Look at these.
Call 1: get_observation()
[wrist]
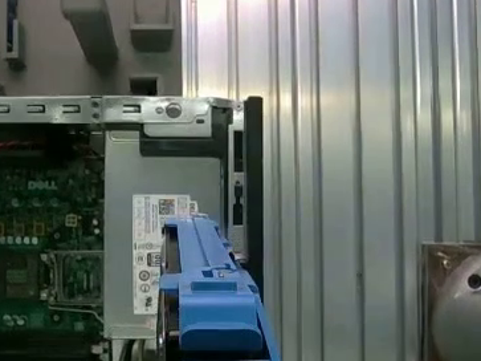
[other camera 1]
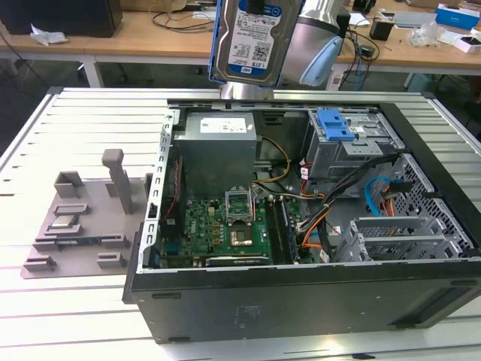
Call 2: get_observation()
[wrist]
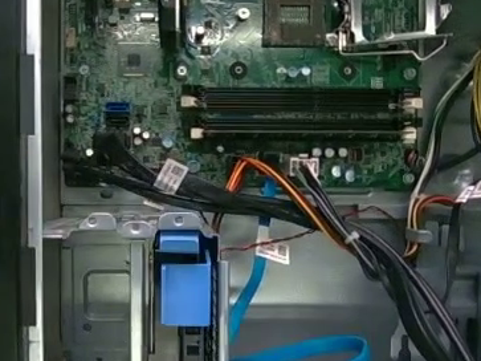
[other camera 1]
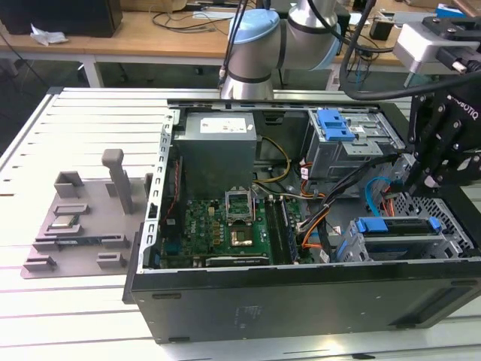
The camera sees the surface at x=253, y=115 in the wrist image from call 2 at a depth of 35.8 cm.
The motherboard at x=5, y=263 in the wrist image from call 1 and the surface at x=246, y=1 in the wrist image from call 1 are 33.9 cm apart.
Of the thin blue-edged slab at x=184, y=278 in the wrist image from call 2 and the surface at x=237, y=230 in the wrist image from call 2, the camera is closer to the thin blue-edged slab at x=184, y=278 in the wrist image from call 2.
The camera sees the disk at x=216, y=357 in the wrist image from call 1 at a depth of 10.8 cm.
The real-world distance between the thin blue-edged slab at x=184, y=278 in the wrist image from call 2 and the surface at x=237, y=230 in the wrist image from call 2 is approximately 16.1 cm.
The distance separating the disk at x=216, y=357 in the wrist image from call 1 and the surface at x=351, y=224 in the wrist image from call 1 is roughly 43.3 cm.
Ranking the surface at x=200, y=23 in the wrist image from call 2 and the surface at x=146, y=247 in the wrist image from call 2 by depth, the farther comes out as the surface at x=200, y=23 in the wrist image from call 2.
